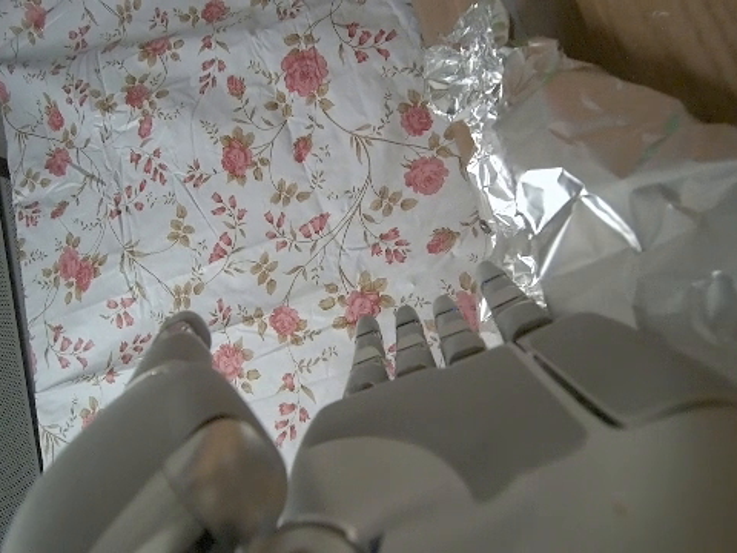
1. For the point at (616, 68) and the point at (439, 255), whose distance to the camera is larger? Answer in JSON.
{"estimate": "point at (439, 255)"}
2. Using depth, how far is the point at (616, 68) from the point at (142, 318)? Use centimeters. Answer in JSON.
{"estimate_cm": 70.6}
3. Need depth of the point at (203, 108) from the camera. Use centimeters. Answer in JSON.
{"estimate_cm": 61.5}
